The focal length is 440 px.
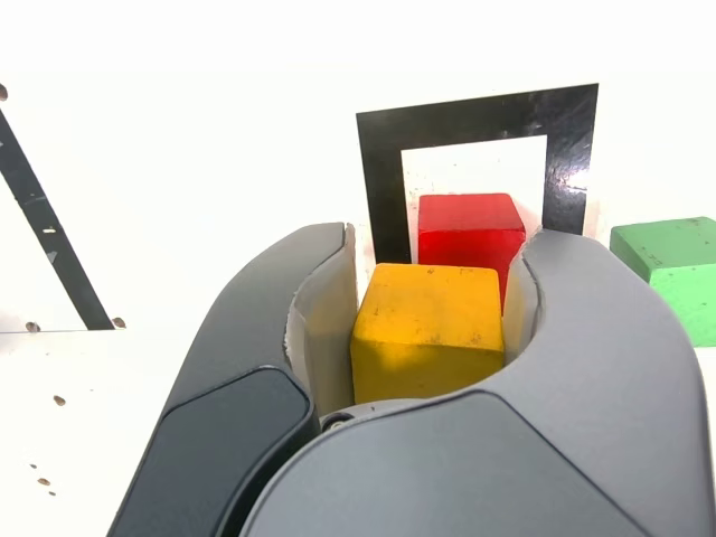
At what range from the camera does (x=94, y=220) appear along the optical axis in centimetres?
23.3

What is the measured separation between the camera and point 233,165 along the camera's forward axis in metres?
0.21

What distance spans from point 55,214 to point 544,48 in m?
0.25

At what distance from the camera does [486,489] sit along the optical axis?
5.1 centimetres

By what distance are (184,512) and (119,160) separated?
0.20 meters

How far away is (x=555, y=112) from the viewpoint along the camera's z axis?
0.579ft

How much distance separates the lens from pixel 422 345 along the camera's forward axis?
10.9 centimetres

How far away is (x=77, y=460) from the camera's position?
349mm

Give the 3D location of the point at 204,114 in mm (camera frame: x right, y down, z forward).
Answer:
(-68, -70, 197)

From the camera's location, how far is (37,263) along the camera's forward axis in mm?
253

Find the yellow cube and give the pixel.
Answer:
[427, 324]

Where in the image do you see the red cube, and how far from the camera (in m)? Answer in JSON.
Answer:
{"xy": [470, 226], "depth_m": 0.167}

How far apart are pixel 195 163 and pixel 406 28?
0.11m

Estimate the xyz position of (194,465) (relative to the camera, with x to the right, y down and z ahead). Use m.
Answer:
(-0.023, 0.028, 0.062)

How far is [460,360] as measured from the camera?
4.26 inches

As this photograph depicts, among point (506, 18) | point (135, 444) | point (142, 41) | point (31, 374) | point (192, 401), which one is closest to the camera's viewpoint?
point (192, 401)

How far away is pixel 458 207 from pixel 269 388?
13.5 cm

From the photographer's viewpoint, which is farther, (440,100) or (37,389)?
(37,389)

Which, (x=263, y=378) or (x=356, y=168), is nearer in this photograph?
(x=263, y=378)

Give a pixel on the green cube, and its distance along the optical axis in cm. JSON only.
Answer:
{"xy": [671, 260], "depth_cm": 16.6}
